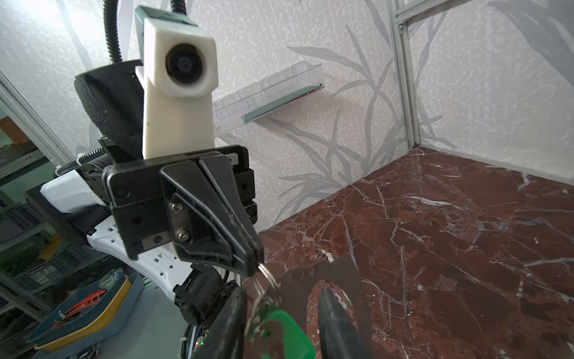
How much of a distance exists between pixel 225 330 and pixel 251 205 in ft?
0.40

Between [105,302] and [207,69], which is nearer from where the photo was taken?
[207,69]

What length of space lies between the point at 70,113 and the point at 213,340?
744 millimetres

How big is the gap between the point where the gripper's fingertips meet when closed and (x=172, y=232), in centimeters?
8.6

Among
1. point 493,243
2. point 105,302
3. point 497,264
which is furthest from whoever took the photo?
point 105,302

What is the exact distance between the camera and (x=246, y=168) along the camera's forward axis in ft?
0.61

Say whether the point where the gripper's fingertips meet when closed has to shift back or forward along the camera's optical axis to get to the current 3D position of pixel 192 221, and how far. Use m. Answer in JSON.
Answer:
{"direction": "forward", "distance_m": 0.040}

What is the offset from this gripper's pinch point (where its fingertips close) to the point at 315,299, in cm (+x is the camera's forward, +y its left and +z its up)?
(32.8, -7.6, -18.1)

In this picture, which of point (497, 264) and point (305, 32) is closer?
point (497, 264)

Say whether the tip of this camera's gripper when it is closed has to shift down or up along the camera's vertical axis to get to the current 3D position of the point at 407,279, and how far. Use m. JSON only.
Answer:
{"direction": "down", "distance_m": 0.122}

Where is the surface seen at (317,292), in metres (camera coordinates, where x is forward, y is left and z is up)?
(0.447, -0.084, -0.230)

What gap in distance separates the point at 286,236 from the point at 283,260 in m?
0.08

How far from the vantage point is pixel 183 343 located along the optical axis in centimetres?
45.7

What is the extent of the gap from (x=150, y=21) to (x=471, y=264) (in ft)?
1.70

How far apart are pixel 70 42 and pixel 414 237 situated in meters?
0.91

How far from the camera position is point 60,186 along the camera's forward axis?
0.925 ft

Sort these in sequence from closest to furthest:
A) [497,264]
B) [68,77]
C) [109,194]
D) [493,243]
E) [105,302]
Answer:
[109,194], [497,264], [493,243], [68,77], [105,302]

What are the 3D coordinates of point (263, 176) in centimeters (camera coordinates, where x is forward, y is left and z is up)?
(71.1, 5.7, 1.3)

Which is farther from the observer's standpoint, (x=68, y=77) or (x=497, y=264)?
(x=68, y=77)

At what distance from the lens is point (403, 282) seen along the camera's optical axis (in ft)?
1.23

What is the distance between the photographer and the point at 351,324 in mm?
69

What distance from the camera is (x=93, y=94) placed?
0.16 meters

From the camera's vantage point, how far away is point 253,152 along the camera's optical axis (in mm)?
675

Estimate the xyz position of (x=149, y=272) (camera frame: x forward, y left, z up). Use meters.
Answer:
(0.376, 0.242, -0.158)

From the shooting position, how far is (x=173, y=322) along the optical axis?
0.52 metres

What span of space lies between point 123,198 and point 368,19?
0.77m

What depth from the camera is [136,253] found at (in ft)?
0.47
